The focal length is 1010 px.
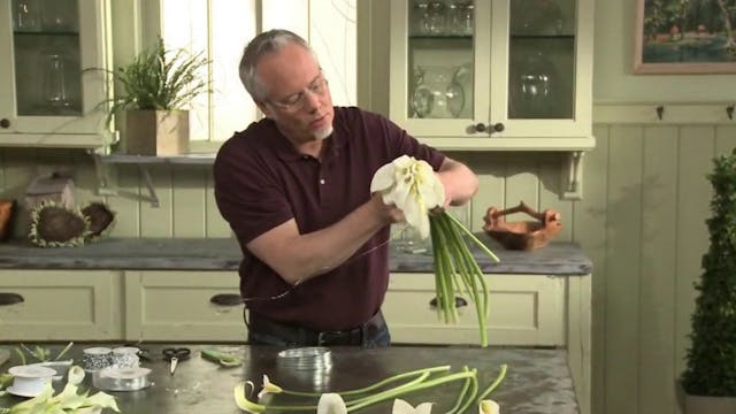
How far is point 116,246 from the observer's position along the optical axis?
3.66 m

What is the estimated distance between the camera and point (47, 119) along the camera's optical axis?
3.62 metres

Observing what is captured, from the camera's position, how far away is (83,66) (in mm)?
3609

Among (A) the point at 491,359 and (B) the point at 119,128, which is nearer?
(A) the point at 491,359

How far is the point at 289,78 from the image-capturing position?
2.25 metres

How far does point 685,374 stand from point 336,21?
1.80 metres

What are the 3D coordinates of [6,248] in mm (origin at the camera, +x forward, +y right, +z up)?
(3633, -1301, -151)

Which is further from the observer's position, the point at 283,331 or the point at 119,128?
the point at 119,128

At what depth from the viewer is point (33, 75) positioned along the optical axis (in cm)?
369

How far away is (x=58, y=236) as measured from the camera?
360cm

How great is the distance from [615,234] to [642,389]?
61 centimetres

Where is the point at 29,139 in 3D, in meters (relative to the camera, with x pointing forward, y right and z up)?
(3.62, -1.22, 0.24)

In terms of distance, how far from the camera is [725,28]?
370cm

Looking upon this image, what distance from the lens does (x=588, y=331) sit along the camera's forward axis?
3318 mm

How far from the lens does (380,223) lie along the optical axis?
79.2 inches

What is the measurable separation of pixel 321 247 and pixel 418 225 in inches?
18.1

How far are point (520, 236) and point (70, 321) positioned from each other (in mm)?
1578

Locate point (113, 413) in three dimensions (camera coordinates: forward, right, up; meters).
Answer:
(1.73, -0.44, -0.35)

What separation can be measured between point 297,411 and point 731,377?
2066mm

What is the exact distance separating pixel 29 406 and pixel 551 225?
264cm

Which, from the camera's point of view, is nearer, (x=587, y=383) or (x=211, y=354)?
(x=211, y=354)
